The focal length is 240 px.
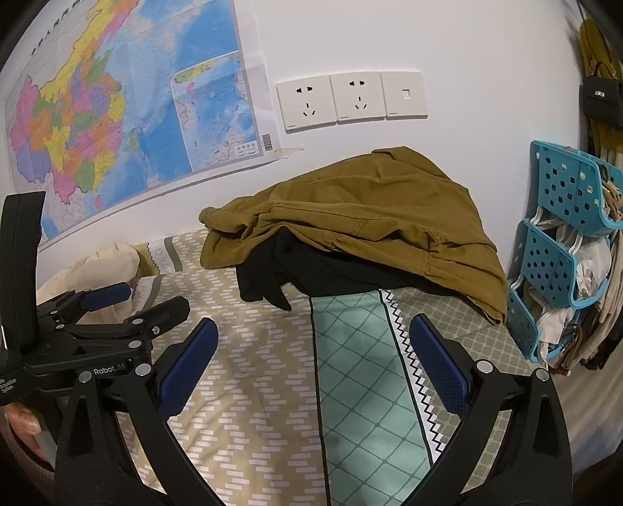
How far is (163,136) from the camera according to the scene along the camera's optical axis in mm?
259

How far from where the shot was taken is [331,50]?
0.723 ft

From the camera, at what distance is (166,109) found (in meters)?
0.239

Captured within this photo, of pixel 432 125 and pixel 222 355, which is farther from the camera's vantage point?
pixel 432 125

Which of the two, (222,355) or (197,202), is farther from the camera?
(197,202)

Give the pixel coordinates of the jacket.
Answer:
[369, 205]

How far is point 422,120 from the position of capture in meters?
0.274

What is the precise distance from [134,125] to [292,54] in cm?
24.5

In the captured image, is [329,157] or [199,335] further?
[329,157]

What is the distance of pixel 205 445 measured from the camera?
123mm

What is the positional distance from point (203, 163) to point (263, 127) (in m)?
0.093

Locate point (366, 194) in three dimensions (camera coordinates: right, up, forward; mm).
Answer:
(55, 60, 238)

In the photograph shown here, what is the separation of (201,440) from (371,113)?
384mm

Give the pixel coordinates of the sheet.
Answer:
(351, 389)

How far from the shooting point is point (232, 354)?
206 mm

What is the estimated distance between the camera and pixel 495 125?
27.8 centimetres

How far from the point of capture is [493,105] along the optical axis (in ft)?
0.857

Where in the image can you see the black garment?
[271,272]

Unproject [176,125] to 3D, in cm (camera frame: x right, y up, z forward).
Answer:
(-18.5, 17.2, 25.4)

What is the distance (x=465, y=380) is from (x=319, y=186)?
217 millimetres
